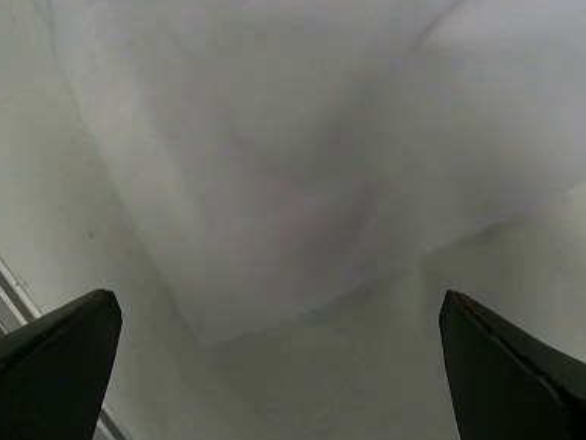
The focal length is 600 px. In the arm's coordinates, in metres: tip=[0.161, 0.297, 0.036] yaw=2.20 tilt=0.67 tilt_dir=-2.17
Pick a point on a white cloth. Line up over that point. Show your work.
White cloth: at (332, 65)
Where the gripper would land: (306, 274)
Error right in the image ≈ 0.007 m
Error up in the image ≈ 0.058 m
Image right, in the arm's axes = (cos(yaw), sin(yaw)) = (cos(2.20), sin(2.20)) = (-0.589, 0.808)
Image up, in the arm's axes = (-sin(yaw), cos(yaw)) = (-0.808, -0.589)
Move = error right · image right + error up · image up = 0.007 · (-0.589, 0.808) + 0.058 · (-0.808, -0.589) = (-0.051, -0.029) m
New position = tip + move = (0.161, 0.297) + (-0.051, -0.029) = (0.110, 0.268) m
Length of the move = √((-0.051)² + (-0.029)²) = 0.059 m
Lined up already (within 0.02 m)? 0.059 ≥ 0.02, so no
